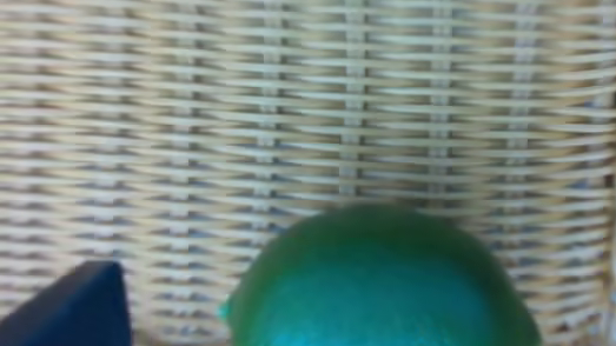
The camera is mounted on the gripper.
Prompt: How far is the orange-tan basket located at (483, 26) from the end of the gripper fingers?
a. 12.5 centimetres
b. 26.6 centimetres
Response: a

